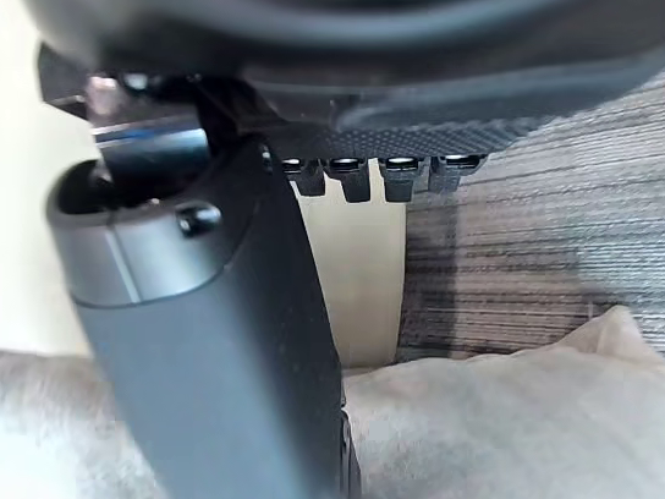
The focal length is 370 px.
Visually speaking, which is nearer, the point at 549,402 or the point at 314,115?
the point at 314,115

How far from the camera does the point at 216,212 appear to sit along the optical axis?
5.0 cm

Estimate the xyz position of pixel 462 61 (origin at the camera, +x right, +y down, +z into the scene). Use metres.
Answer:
(0.018, -0.026, 0.050)

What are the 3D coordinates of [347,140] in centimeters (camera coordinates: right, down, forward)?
(0.3, -2.2, 7.5)

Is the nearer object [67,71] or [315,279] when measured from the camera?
[67,71]

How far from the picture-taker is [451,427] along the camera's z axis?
5.56 inches

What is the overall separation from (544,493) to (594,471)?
0.03 m

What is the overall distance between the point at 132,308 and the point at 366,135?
0.05 metres

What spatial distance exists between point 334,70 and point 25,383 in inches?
4.30

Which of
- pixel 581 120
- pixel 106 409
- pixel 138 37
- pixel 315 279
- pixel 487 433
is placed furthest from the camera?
pixel 581 120

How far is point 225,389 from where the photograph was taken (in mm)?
55

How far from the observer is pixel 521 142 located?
0.36 m

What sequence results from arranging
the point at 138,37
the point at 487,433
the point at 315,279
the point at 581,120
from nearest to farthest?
the point at 138,37 → the point at 315,279 → the point at 487,433 → the point at 581,120

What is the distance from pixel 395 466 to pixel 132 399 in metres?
0.10

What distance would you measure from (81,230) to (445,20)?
50mm

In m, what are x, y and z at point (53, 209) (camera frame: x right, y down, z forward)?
(-0.032, -0.005, 0.045)

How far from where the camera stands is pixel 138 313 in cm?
5.1

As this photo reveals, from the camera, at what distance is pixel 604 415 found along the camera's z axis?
0.16 metres

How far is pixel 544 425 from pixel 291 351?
140 mm

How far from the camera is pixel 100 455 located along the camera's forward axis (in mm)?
100

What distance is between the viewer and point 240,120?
0.06 metres

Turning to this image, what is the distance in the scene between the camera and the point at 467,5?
0.04m

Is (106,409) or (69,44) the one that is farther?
(106,409)
